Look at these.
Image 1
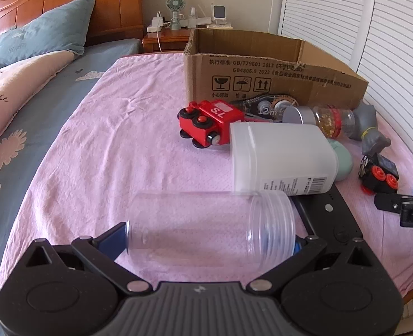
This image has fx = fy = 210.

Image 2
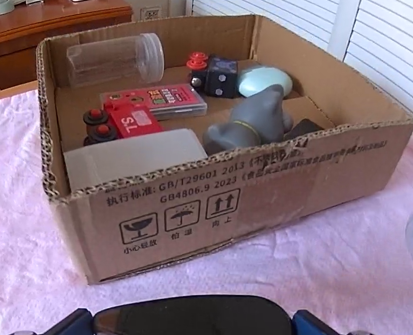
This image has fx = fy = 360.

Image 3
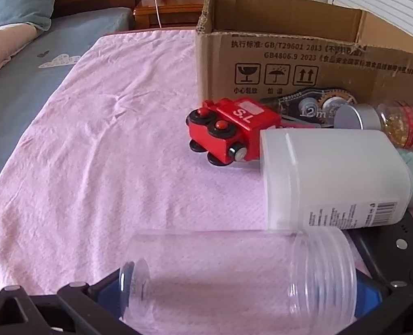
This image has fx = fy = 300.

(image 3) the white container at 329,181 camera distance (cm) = 14.3
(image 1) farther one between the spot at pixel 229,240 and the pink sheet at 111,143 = pink sheet at 111,143
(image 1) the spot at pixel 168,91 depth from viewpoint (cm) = 29.4
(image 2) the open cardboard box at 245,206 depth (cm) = 20.6
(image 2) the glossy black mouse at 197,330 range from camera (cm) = 12.9
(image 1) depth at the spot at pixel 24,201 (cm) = 15.3
